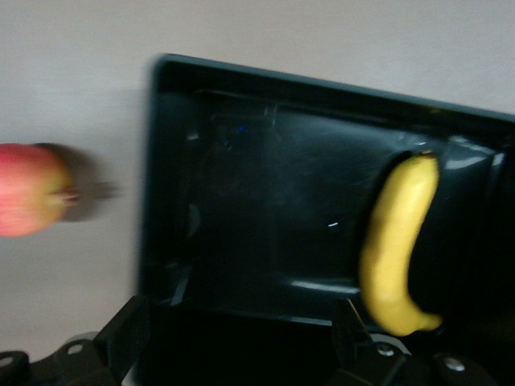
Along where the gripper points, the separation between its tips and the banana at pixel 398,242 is 11 centimetres.
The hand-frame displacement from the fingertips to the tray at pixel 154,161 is 6 centimetres to the left, 8 centimetres up and 5 centimetres forward.
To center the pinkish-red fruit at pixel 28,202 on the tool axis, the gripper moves 17 centimetres to the left and 5 centimetres up.
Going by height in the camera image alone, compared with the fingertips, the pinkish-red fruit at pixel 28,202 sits higher.
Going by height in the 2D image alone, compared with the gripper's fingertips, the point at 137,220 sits higher.
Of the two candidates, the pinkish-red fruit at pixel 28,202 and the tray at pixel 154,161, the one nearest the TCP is the tray.
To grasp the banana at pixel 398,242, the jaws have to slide right.
